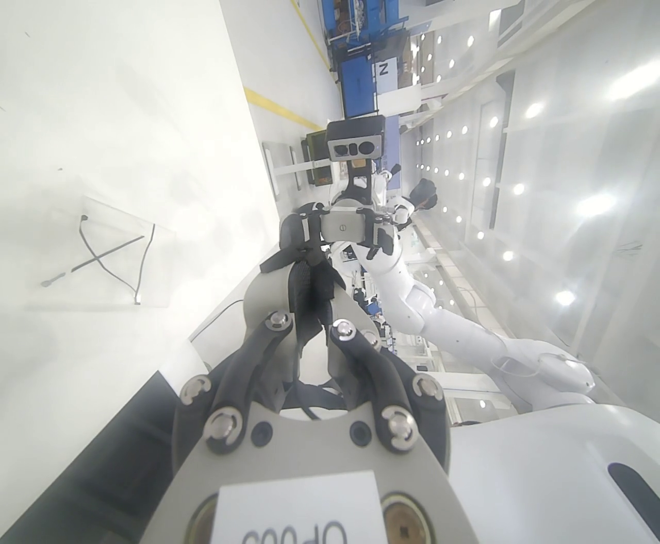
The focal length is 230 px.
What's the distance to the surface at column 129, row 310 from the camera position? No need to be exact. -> It's about 26 centimeters away.
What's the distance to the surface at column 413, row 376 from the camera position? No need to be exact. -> It's about 8 centimeters away.
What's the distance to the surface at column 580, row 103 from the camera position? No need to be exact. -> It's about 353 centimeters away.
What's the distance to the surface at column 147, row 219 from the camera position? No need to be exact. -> It's about 29 centimeters away.
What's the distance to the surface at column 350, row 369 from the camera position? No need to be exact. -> It's about 9 centimeters away.
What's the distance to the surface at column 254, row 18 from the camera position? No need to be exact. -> It's about 199 centimeters away.
